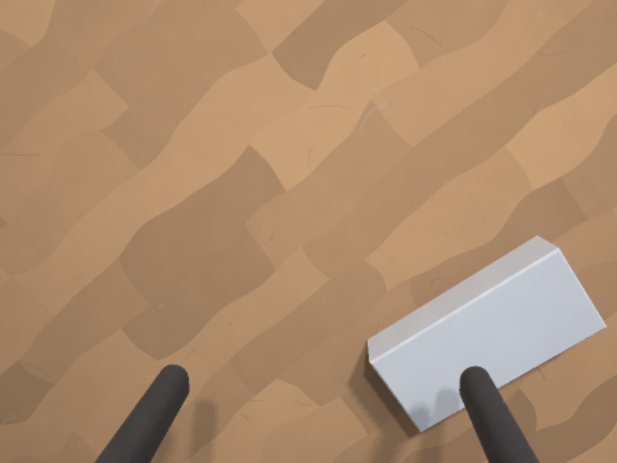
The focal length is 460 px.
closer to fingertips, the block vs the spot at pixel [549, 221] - The block.
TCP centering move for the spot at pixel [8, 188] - 14.8 cm left, then 6.1 cm up.
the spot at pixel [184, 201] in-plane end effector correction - 6.6 cm left, then 5.6 cm up.
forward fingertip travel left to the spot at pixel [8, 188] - 6.0 cm.
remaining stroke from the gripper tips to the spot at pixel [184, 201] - 5.9 cm.
